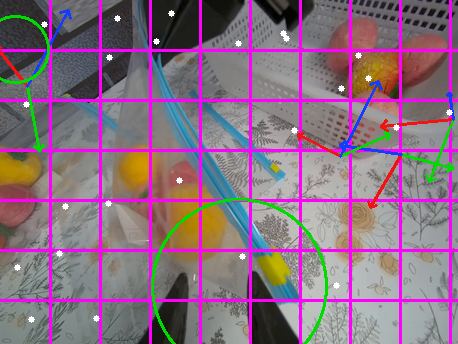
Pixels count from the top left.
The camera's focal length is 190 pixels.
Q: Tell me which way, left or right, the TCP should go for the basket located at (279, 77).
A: right
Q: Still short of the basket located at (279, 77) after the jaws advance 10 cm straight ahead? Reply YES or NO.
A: YES
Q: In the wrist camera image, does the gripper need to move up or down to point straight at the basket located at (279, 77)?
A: up
